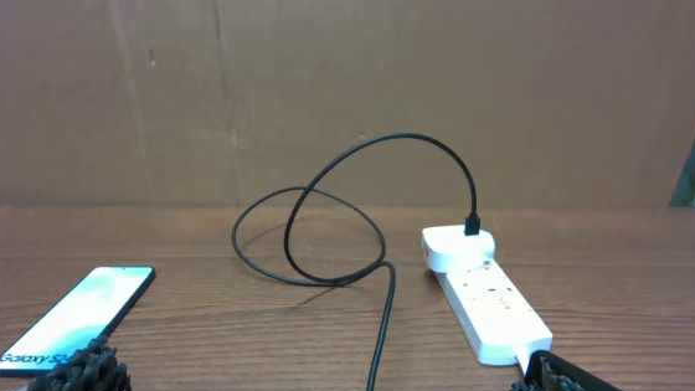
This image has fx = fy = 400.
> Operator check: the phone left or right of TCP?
left
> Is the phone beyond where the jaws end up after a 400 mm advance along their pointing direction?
No
